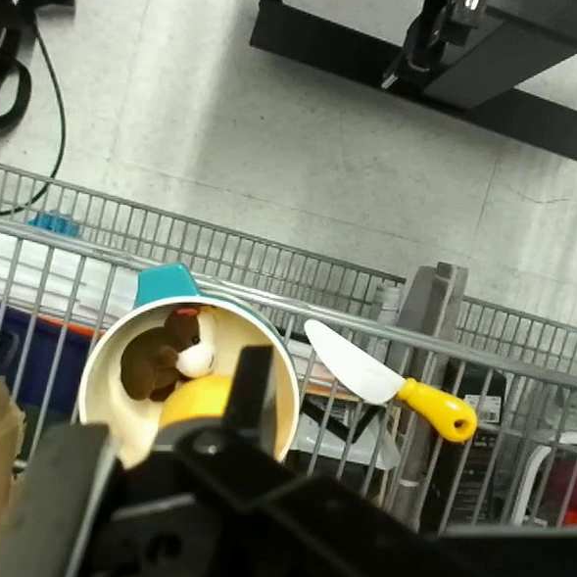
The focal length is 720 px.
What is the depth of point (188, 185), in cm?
115.7
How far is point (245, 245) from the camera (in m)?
1.122
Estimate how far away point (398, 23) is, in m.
1.149
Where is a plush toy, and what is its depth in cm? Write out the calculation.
Pixel: (169, 353)
Edge pixels: (122, 383), (214, 328)
Apparent size = sqrt((214 - 122)^2 + (383 - 328)^2) = 107 px
Physical size ≈ 6.1 cm
Depth = focal length * physical size / apparent size = 720 * 6.1 / 107 = 41.0 cm
